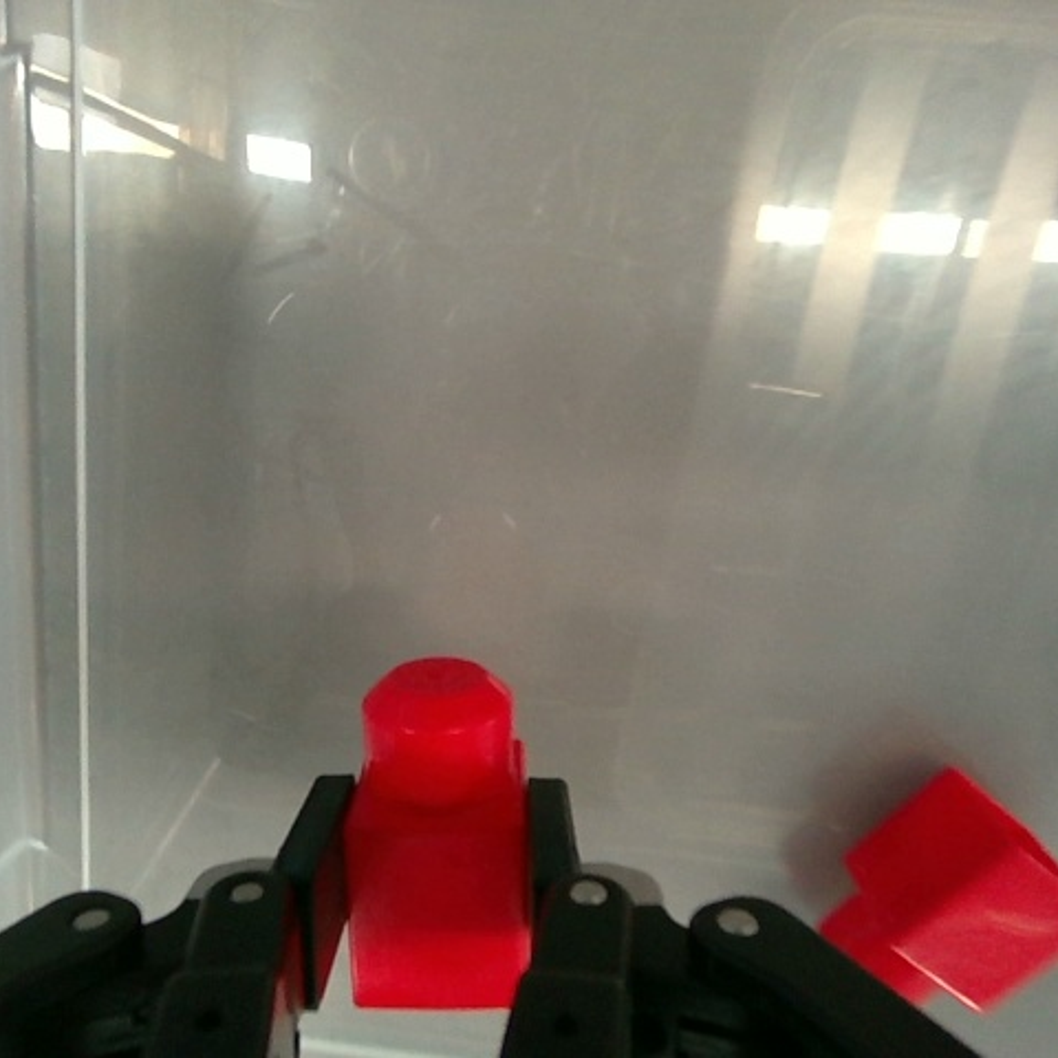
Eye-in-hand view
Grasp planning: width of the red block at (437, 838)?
30 mm
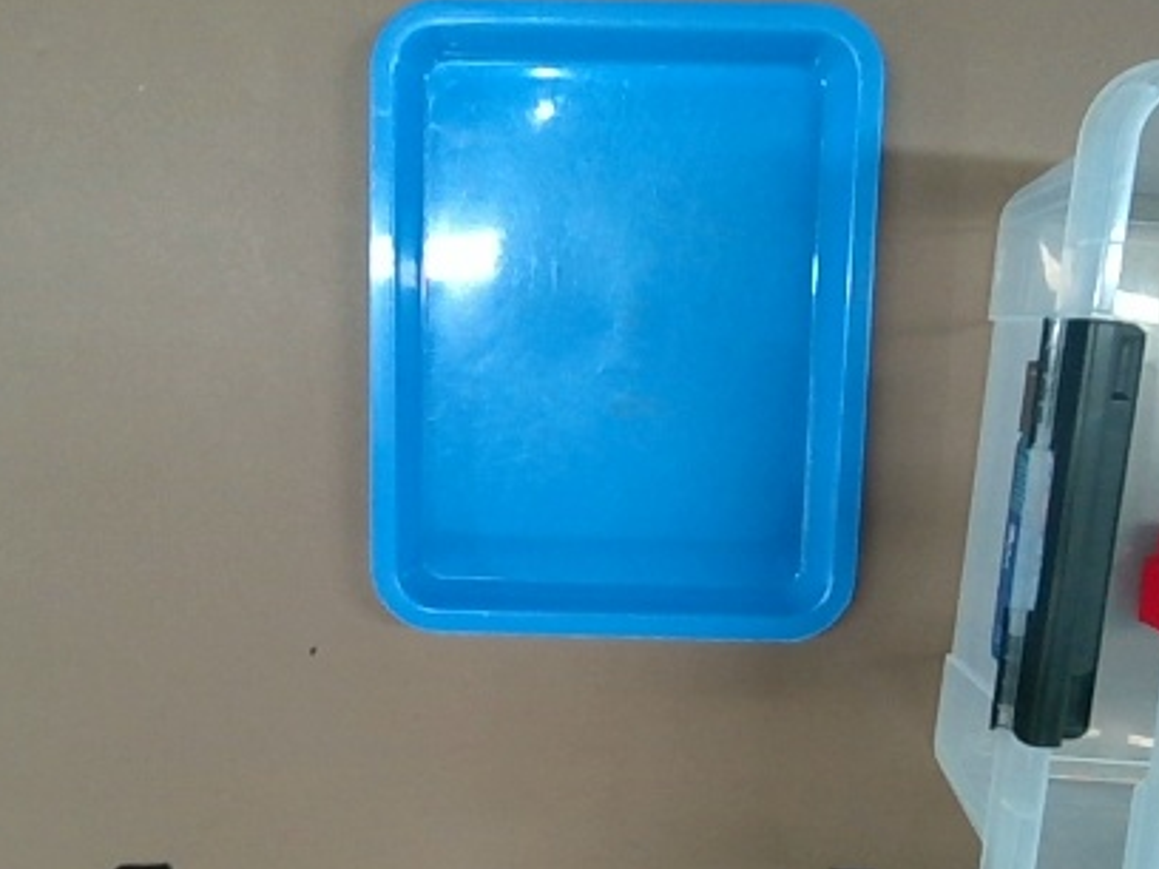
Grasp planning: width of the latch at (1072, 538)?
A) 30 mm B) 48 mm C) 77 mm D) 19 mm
B) 48 mm
